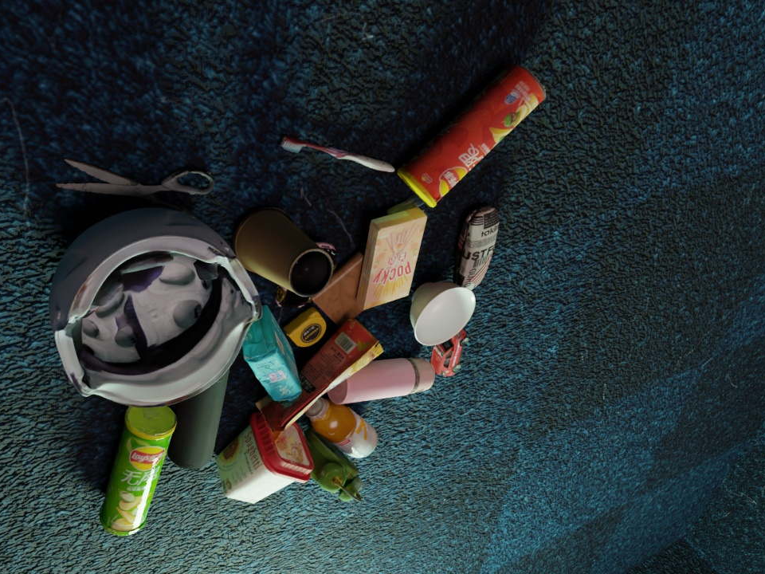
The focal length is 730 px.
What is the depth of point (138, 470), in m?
1.027
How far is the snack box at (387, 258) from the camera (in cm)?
106.9
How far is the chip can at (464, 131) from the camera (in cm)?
99.9
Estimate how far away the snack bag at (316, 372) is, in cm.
111.6
